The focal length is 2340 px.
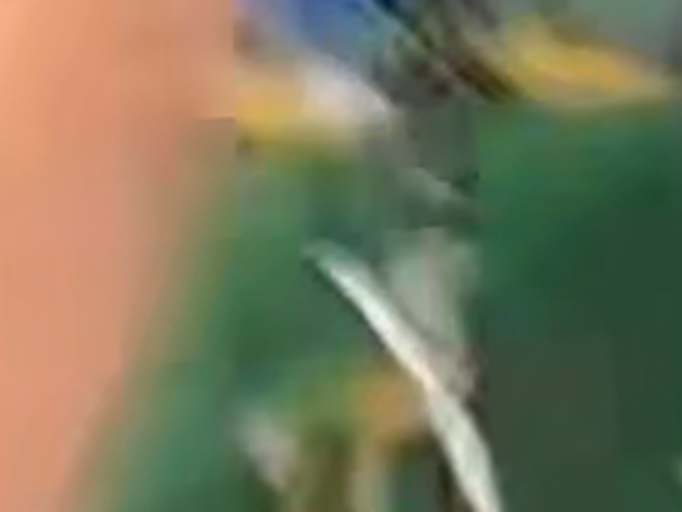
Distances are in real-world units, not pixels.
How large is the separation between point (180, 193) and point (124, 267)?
13 mm

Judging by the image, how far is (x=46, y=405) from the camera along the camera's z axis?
0.303m

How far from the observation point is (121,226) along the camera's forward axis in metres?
0.304

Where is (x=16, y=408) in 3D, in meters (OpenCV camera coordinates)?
(-0.042, 0.020, 0.300)

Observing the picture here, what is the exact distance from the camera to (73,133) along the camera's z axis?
29.5 centimetres

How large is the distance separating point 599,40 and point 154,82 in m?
0.959

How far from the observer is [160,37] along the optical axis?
0.978 feet

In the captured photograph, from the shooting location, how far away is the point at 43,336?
30.1 cm

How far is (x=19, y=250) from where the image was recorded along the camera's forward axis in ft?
0.968

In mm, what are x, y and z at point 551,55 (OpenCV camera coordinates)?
(113, -108, 1253)

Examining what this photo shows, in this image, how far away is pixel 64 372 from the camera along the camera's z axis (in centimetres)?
30.4

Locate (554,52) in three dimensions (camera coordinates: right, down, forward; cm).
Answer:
(11.4, -10.9, 124.6)

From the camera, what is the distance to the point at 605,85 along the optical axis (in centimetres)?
123.7

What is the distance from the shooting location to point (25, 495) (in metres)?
0.303

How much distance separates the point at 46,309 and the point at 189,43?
0.039 meters

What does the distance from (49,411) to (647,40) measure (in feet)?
3.120
